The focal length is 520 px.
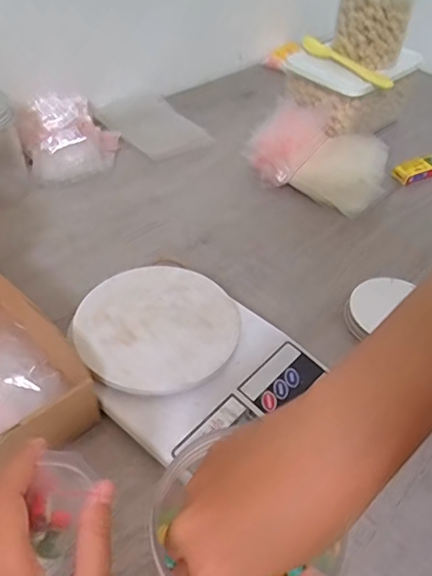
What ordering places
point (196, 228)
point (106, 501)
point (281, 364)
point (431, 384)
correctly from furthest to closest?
point (196, 228), point (281, 364), point (106, 501), point (431, 384)

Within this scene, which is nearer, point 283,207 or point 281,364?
point 281,364

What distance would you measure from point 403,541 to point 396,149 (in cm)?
57.9

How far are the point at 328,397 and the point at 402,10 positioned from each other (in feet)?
1.98

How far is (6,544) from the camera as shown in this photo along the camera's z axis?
8.59 inches

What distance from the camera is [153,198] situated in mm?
613

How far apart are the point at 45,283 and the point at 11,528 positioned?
1.053 ft

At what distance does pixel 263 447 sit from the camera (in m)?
0.21

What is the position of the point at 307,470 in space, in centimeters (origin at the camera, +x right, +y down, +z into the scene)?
(3.7, 7.4, 20.7)

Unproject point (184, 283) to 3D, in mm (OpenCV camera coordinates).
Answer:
(-28, -4, 467)

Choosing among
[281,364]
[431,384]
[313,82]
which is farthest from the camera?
[313,82]

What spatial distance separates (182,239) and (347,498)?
0.40 metres

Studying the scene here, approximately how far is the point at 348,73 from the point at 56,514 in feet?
2.04

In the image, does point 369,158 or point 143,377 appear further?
point 369,158

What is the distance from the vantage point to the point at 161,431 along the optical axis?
376 millimetres

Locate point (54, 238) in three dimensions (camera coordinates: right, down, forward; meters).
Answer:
(-0.171, -0.052, 0.556)

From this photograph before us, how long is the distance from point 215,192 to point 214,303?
20.8 centimetres

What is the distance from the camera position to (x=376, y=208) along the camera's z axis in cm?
62.6

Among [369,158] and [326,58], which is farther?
[326,58]

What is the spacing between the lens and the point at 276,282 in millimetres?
527

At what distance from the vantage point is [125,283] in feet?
1.51

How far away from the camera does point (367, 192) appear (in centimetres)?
61.8

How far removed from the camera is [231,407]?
39.5cm
